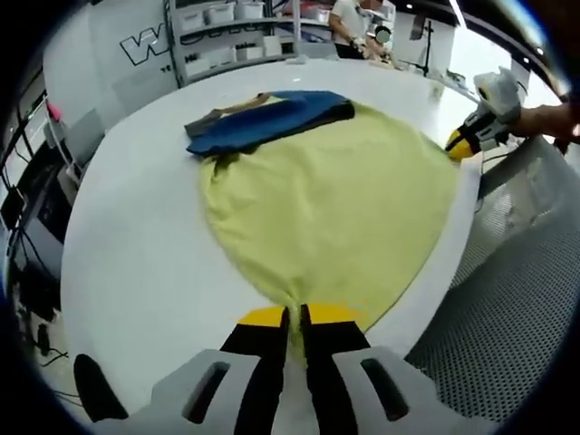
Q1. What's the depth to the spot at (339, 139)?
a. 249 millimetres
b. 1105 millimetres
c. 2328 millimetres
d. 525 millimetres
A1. a

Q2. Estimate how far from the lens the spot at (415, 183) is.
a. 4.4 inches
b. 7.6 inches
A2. b

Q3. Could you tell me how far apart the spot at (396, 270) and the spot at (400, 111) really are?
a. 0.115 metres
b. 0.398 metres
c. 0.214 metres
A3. b

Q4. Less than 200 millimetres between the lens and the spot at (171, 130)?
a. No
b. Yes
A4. a

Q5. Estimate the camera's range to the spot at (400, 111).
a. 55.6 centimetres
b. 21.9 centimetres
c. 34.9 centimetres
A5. c

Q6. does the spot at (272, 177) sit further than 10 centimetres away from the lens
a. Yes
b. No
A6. a

